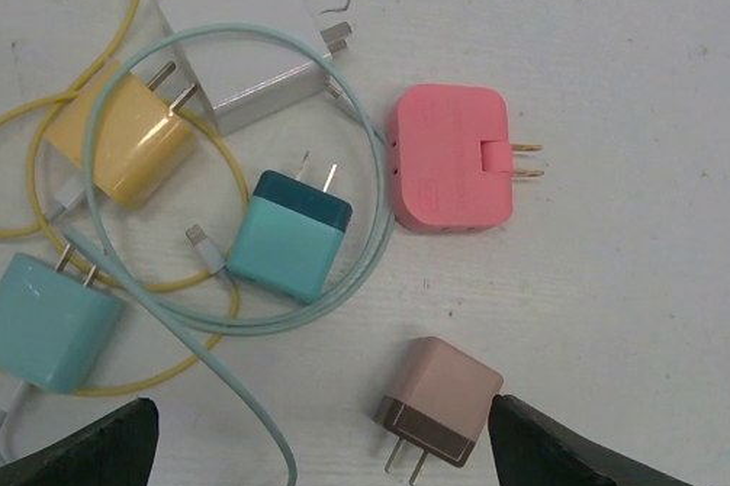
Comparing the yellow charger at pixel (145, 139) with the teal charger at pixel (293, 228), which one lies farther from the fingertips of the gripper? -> the yellow charger
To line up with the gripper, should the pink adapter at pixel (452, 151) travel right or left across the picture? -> left
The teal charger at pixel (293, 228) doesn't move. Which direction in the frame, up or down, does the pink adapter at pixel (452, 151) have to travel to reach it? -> down
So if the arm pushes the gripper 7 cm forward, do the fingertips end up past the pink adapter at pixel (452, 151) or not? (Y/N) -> N
